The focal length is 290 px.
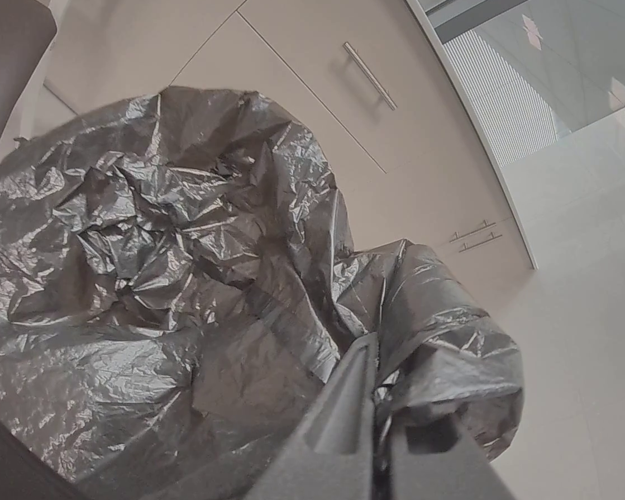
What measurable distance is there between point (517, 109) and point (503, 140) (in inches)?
6.82

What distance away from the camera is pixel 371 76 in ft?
1.34

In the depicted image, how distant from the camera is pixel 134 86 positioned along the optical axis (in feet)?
1.63

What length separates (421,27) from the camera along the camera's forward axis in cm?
34.3

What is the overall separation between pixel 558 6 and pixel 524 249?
2.902 ft

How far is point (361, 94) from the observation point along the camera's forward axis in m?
0.46

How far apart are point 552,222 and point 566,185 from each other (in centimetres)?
19.8

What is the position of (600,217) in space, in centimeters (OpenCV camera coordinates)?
(112.1, -7.5, 78.1)

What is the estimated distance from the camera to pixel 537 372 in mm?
804

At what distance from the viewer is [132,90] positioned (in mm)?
507

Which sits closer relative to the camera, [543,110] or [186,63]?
[186,63]

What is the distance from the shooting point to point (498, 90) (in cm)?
84.0

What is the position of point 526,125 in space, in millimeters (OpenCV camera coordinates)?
(929, -521, 958)

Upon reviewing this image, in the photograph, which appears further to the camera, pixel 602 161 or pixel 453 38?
pixel 602 161

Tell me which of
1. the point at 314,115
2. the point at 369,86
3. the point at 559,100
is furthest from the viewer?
the point at 559,100

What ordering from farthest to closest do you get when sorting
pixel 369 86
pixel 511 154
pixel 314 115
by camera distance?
pixel 511 154
pixel 314 115
pixel 369 86

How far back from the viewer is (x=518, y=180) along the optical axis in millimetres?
1115

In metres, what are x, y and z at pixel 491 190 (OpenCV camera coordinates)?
(0.449, -0.140, 0.625)

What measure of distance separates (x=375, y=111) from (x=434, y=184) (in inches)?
9.79

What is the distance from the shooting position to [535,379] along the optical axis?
0.80 m

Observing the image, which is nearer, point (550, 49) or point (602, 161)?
point (550, 49)

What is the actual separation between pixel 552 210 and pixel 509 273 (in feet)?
1.14

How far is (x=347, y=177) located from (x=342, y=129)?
0.14 metres
